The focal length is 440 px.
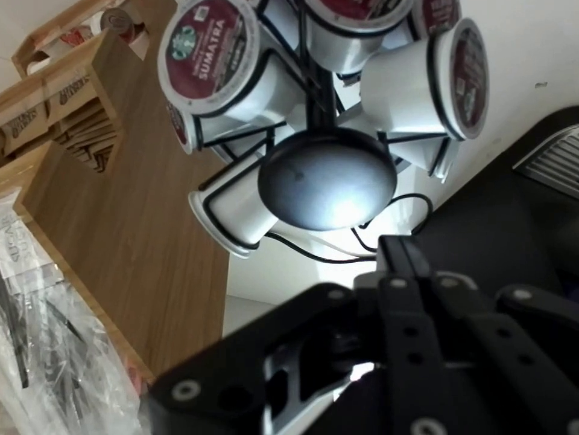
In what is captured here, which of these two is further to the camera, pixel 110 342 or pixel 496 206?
pixel 496 206

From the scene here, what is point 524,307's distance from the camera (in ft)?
0.366

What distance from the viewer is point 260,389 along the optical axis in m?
0.089

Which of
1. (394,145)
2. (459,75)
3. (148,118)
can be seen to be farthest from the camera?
(148,118)

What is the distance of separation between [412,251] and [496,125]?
537 mm

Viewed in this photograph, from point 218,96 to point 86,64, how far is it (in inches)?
8.67

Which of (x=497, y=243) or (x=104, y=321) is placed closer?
(x=104, y=321)

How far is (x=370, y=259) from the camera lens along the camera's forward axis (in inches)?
32.64

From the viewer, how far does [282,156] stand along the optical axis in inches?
7.76

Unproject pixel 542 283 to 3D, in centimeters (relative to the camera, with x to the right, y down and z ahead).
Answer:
(31.6, 8.3, 53.6)

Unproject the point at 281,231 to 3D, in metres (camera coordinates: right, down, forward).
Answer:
(-0.013, 0.024, 0.781)

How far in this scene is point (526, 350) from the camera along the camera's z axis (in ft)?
0.290

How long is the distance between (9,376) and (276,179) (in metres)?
0.250

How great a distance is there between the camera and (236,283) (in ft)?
3.003

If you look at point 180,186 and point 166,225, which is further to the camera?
point 180,186

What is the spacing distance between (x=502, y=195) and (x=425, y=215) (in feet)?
0.497

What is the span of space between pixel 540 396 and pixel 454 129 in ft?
0.427

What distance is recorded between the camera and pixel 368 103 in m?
0.205

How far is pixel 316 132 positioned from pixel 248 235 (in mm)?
79

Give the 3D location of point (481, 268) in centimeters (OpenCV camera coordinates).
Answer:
(28.3, 7.5, 63.5)

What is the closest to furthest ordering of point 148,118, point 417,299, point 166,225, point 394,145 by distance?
point 417,299 < point 394,145 < point 166,225 < point 148,118

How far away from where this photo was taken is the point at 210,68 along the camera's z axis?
17.1 centimetres

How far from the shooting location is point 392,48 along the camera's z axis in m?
0.199
